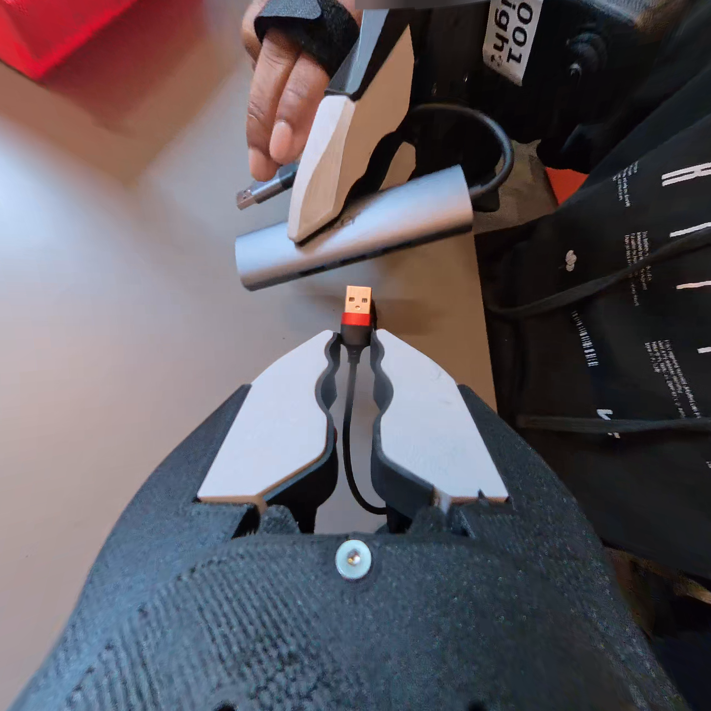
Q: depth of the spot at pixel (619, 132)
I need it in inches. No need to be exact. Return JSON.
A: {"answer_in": 11}
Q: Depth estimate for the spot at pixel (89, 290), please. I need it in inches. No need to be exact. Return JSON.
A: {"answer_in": 7}
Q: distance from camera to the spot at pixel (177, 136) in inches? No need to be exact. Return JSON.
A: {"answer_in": 8}
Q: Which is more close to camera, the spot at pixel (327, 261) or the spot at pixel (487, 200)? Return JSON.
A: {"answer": "spot at pixel (327, 261)"}
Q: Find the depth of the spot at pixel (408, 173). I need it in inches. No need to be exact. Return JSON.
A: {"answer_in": 7}
